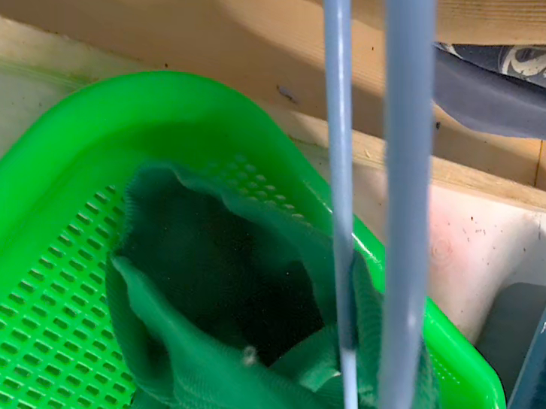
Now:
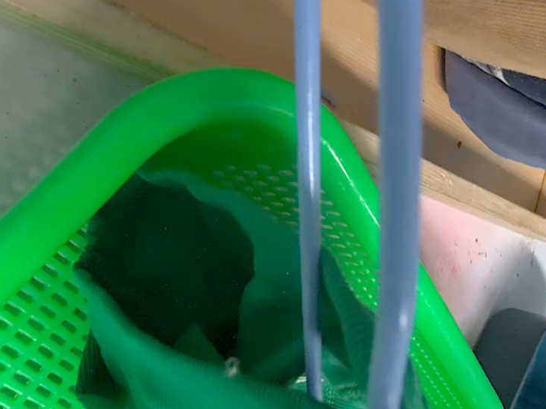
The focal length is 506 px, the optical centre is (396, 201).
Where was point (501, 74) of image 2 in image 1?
[452, 48]
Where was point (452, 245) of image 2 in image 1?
[444, 225]
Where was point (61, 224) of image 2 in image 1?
out of view
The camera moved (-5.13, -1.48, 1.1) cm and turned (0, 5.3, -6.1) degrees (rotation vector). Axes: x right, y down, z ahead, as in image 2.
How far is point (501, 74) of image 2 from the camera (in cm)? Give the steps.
Match in image 1: (452, 48)
Lens distortion: small, but non-square pixels can throw off triangulation
Estimated depth ≈ 33.3 cm
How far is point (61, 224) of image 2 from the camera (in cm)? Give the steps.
Match in image 1: out of view, so can't triangulate
Estimated depth ≈ 14.4 cm
